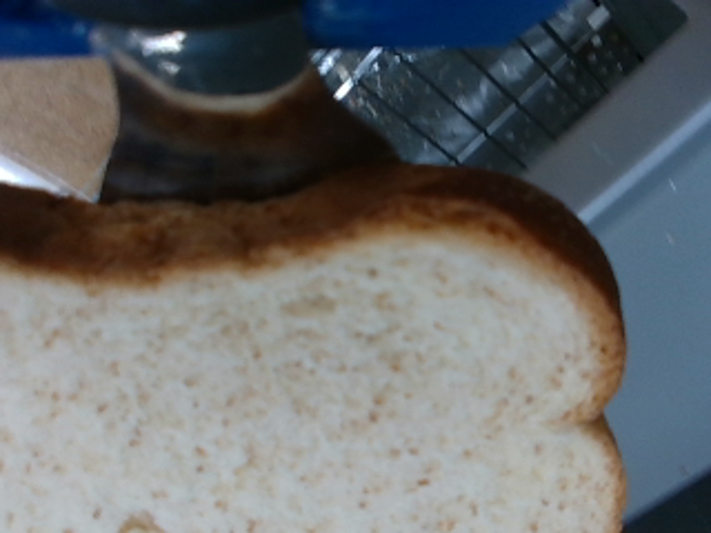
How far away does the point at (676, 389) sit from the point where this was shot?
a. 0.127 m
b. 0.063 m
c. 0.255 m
c. 0.255 m
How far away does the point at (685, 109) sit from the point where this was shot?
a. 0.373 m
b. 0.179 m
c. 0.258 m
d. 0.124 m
b. 0.179 m
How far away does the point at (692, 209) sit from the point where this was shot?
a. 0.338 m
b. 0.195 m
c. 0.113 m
b. 0.195 m
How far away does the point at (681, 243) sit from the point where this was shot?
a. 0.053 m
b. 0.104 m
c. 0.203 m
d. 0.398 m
c. 0.203 m
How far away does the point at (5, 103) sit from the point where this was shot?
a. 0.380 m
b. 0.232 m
a. 0.380 m
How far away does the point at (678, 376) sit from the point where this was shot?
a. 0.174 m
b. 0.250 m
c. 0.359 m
b. 0.250 m
